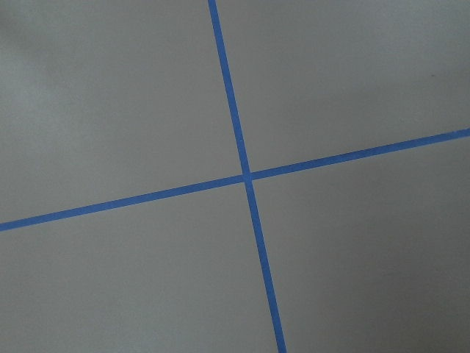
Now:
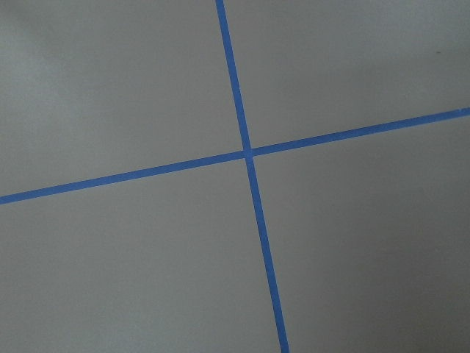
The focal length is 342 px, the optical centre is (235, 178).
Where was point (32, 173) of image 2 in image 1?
[35, 199]
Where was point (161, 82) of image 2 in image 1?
[161, 108]
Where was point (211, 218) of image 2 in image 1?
[211, 242]
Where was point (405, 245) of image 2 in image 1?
[403, 266]
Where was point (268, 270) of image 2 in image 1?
[269, 292]
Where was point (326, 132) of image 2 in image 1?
[324, 156]
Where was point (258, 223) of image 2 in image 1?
[259, 246]
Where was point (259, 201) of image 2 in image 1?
[259, 224]
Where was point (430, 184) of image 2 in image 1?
[427, 205]
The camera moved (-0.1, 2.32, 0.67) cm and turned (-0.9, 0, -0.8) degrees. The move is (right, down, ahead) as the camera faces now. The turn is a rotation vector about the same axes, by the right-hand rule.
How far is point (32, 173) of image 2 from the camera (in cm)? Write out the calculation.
Same point in image 1: (35, 199)
Lens distortion: small
With the camera's turn undone = (35, 199) rotated by (0.9, 0, 0.8) degrees = (35, 191)
Parallax in y = 191 - 173 = 18 px
Pixels from centre = 191 - 178 = 13 px
Depth = (focal length · move down - pixels from centre · move ahead) / parallax = (342 · 2.32 - 13 · 0.67) / 18 = (793.44 - 8.71) / 18 = 784.73 / 18 = 43.6 cm
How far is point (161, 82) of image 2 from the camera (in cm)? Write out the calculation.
Same point in image 1: (161, 108)
Lens distortion: small
With the camera's turn undone = (161, 108) rotated by (0.9, 0, 0.8) degrees = (162, 101)
Parallax in y = 101 - 82 = 19 px
Pixels from centre = 101 - 178 = -77 px
Depth = (focal length · move down - pixels from centre · move ahead) / parallax = (342 · 2.32 - (-77) · 0.67) / 19 = (793.44 - (-51.59)) / 19 = 845.03 / 19 = 44.5 cm
